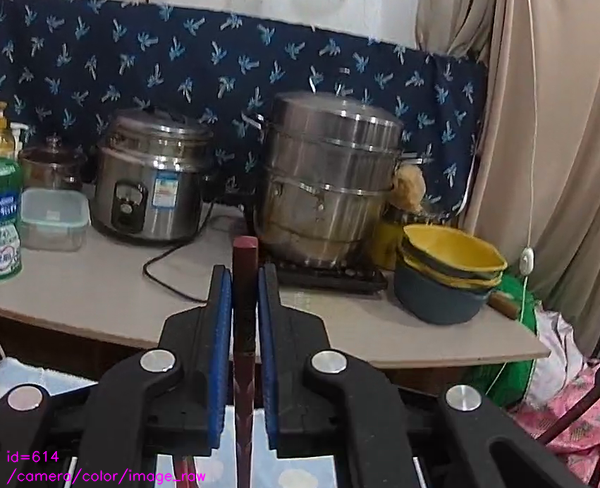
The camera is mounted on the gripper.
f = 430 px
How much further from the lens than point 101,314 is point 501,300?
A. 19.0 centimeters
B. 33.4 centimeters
B
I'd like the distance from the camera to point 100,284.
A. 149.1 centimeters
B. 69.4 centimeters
B
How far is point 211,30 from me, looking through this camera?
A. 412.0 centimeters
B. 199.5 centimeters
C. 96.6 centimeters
C
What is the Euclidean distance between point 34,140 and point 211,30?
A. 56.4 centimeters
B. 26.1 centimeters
A
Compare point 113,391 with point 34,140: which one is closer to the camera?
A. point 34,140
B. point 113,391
B
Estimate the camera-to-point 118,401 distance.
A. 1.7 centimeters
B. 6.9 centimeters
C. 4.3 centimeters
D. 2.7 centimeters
B
